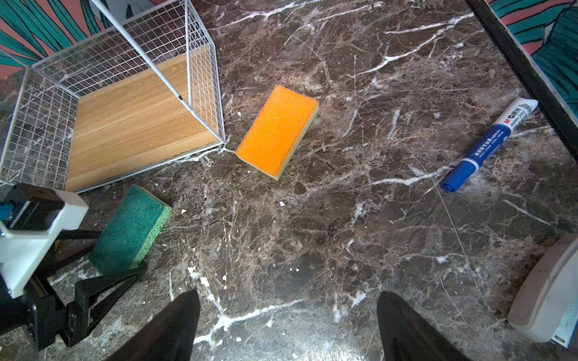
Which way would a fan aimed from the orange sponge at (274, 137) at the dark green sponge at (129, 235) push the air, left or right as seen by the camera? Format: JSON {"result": "left"}
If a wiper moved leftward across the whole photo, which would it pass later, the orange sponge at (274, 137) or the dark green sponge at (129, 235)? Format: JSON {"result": "the dark green sponge"}
